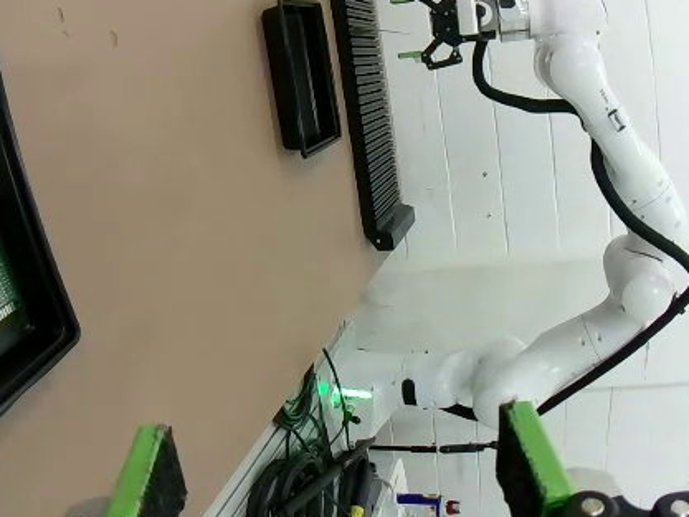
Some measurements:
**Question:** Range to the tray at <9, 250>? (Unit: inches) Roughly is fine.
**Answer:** Around 12 in.

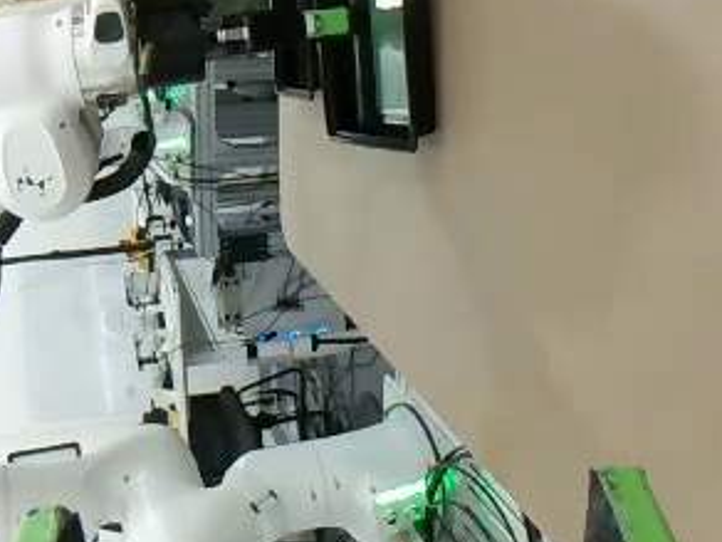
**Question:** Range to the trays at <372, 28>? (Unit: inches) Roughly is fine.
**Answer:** Around 30 in.

